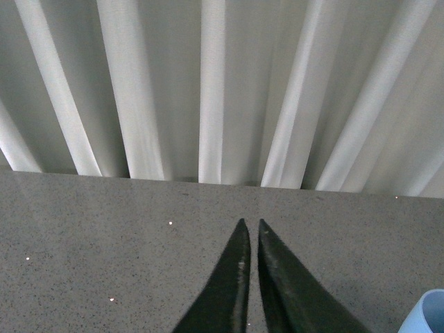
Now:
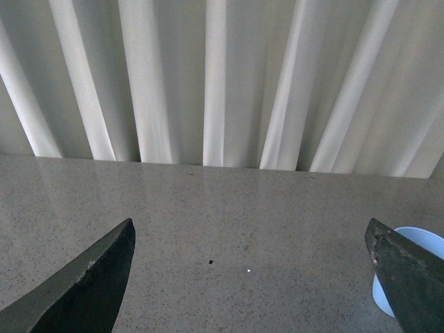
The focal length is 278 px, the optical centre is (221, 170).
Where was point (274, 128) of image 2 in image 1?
[278, 145]
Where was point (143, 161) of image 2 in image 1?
[132, 178]
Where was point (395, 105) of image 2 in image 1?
[415, 120]
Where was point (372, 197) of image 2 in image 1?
[386, 223]
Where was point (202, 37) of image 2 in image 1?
[197, 42]
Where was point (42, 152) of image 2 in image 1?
[19, 166]
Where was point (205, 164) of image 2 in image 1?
[200, 181]
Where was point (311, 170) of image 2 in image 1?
[318, 188]
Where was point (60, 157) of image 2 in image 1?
[39, 171]
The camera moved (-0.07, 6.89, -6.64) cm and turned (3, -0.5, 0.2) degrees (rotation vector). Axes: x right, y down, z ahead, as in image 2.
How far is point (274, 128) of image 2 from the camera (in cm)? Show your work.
In image 1: (278, 145)
Lens distortion: small
Corrected for the turn = (278, 145) rotated by (-3, 0.5, -0.2) degrees = (280, 159)
Parallax in y = 159 − 128 = 31 px
Pixels from centre = 159 − 170 = -11 px
Depth = (focal length × move down − pixels from centre × move ahead) / parallax = (278 × 6.89 − (-11) × (-6.64)) / 31 = (1915.42 − 73.04) / 31 = 1842.38 / 31 = 59.4 cm
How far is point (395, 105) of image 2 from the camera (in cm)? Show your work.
In image 1: (415, 120)
Lens distortion: small
Corrected for the turn = (415, 120) rotated by (-3, 0.5, -0.2) degrees = (417, 134)
Parallax in y = 134 − 105 = 29 px
Pixels from centre = 134 − 170 = -36 px
Depth = (focal length × move down − pixels from centre × move ahead) / parallax = (278 × 6.89 − (-36) × (-6.64)) / 29 = (1915.42 − 239.04) / 29 = 1676.38 / 29 = 57.8 cm
